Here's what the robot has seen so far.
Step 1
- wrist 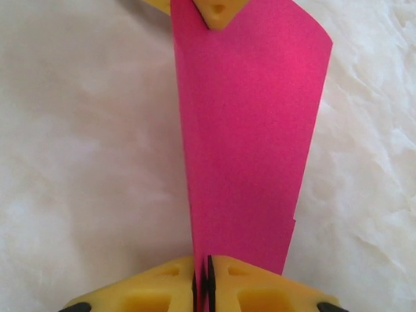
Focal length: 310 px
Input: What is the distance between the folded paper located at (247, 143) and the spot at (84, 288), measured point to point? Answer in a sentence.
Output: The actual distance between the folded paper located at (247, 143) and the spot at (84, 288) is close to 7.7 cm.
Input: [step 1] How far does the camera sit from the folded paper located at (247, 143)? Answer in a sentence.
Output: In camera coordinates, the folded paper located at (247, 143) has a depth of 12.3 cm.
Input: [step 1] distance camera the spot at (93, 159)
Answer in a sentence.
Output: The spot at (93, 159) has a depth from the camera of 10.6 cm.
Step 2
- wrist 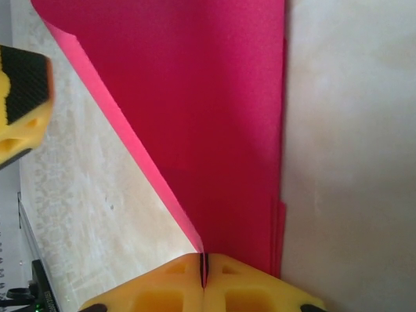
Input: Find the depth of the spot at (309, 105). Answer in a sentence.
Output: The depth of the spot at (309, 105) is 6.9 cm.
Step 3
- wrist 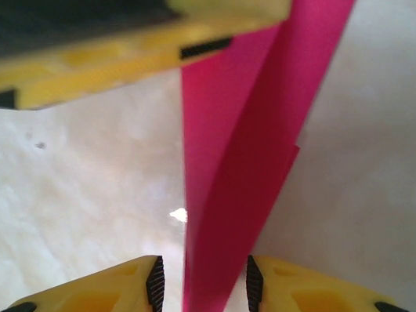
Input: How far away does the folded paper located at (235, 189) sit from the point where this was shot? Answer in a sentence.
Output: The folded paper located at (235, 189) has a depth from the camera of 10.5 cm.
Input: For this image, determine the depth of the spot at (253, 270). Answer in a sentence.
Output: The camera's distance to the spot at (253, 270) comes out to 8.8 cm.
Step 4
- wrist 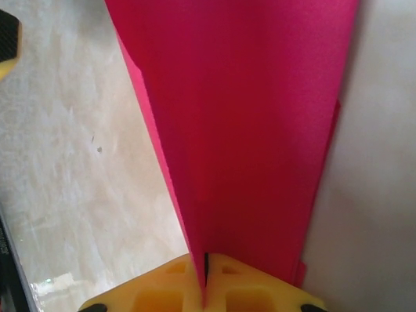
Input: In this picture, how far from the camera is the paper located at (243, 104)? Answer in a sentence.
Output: Seen from the camera, the paper located at (243, 104) lies at a depth of 8.0 cm.
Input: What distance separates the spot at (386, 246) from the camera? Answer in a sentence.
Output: From the lens, the spot at (386, 246) is about 6.3 cm away.
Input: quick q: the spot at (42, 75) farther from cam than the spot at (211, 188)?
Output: Yes
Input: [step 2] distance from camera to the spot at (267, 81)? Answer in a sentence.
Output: The spot at (267, 81) sits 7.5 cm from the camera.
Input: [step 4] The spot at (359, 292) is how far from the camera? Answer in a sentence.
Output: The spot at (359, 292) lies at roughly 6.7 cm from the camera.
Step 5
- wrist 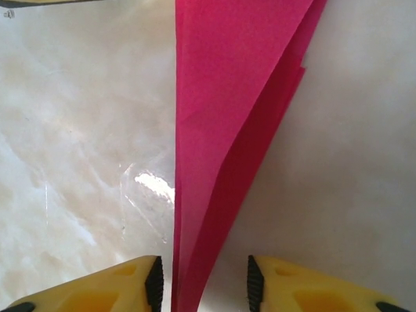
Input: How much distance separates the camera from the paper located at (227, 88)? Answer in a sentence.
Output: The paper located at (227, 88) appears at a camera distance of 8.8 cm.
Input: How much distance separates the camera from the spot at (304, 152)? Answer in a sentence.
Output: The spot at (304, 152) appears at a camera distance of 8.6 cm.
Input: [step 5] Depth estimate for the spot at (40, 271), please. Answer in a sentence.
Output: Seen from the camera, the spot at (40, 271) lies at a depth of 13.1 cm.
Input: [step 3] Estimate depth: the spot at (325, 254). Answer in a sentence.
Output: From where the picture was taken, the spot at (325, 254) is about 9.6 cm away.
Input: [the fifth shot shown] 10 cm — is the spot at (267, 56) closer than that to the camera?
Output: Yes
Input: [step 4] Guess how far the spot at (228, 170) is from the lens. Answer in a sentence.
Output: The spot at (228, 170) appears at a camera distance of 8.4 cm.
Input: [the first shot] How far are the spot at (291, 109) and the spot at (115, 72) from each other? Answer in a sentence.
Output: The segment joining the spot at (291, 109) and the spot at (115, 72) has a length of 7.7 cm.
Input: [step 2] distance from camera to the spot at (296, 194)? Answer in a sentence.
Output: The estimated depth of the spot at (296, 194) from the camera is 7.4 cm.
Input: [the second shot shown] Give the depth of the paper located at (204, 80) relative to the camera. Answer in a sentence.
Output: The z-distance from the camera to the paper located at (204, 80) is 8.1 cm.
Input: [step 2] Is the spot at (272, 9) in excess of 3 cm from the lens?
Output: Yes
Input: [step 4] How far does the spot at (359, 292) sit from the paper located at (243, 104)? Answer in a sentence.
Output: The 3D distance between the paper located at (243, 104) and the spot at (359, 292) comes to 5.1 cm.
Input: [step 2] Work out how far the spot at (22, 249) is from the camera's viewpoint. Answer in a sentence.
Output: The camera sees the spot at (22, 249) at a depth of 58.5 cm.
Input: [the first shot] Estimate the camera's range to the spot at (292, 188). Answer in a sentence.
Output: From where the picture was taken, the spot at (292, 188) is about 13.1 cm away.
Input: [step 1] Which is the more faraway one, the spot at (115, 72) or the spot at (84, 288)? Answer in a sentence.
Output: From the camera's viewpoint, the farther of the spot at (115, 72) and the spot at (84, 288) is the spot at (115, 72).
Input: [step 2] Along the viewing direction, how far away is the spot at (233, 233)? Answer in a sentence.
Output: The spot at (233, 233) lies at roughly 8.6 cm from the camera.
